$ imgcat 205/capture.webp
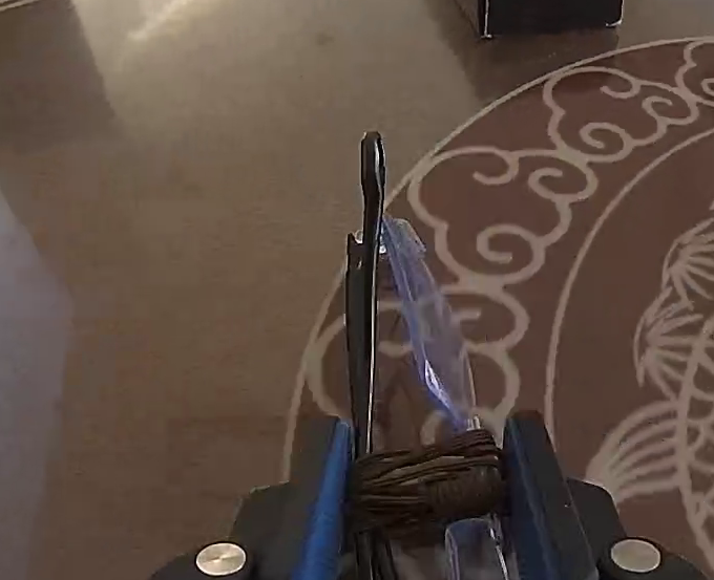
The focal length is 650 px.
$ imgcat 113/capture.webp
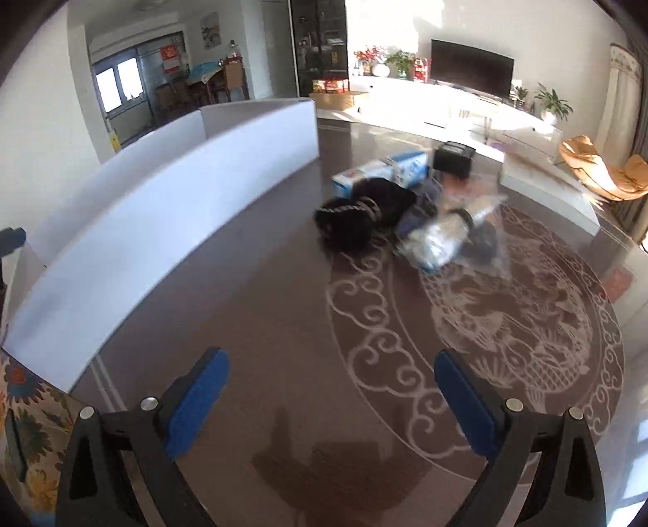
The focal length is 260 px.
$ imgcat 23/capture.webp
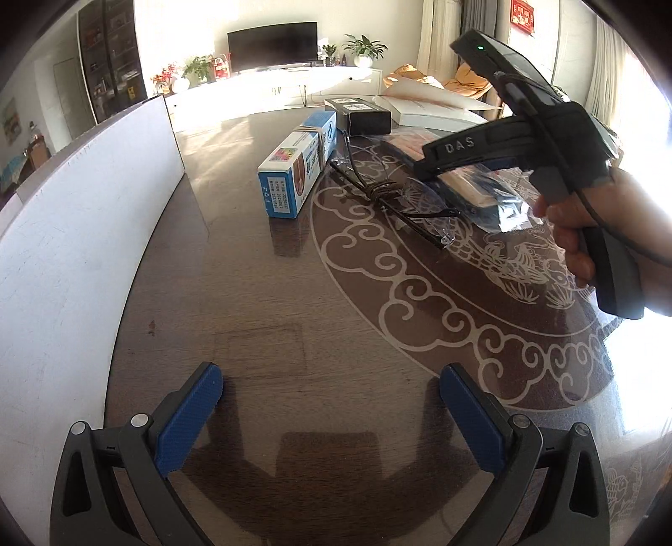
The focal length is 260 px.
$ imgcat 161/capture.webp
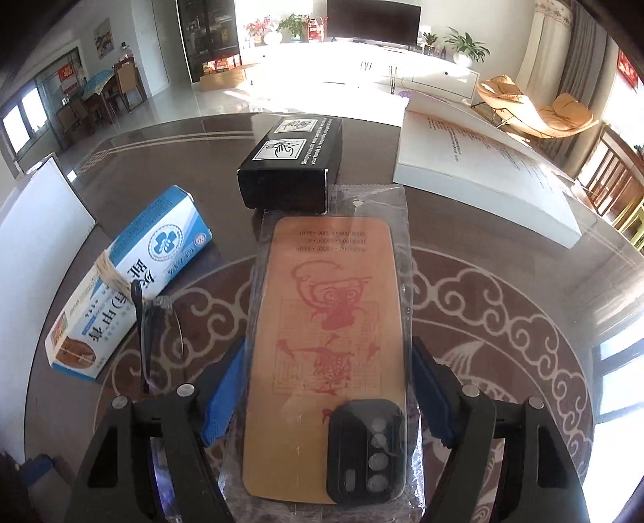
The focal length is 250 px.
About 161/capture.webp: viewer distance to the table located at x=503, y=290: 14 cm.
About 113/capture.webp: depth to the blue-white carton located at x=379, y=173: 24 cm.
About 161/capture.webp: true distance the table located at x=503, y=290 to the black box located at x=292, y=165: 16 cm.
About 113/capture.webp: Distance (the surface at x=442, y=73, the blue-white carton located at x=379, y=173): 284 cm.
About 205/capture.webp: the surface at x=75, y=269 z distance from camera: 18 cm.
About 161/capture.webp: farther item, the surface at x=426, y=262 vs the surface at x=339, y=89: The surface at x=339, y=89.
